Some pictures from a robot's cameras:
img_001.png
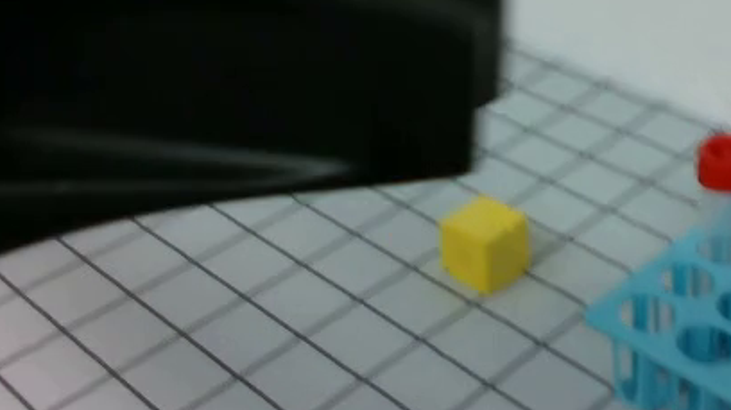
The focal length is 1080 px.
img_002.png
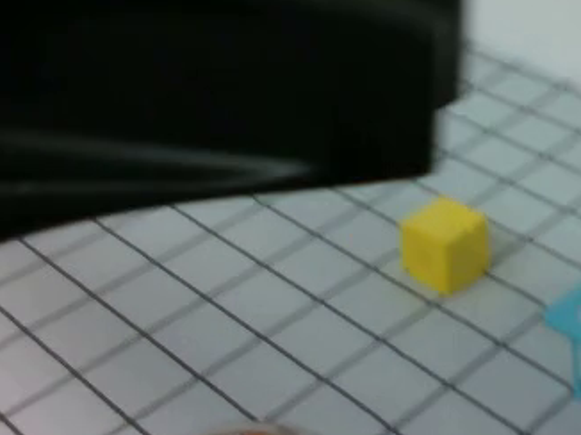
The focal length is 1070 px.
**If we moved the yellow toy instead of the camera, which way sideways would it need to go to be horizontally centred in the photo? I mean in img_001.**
left

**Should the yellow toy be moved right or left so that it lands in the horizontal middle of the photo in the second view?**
left

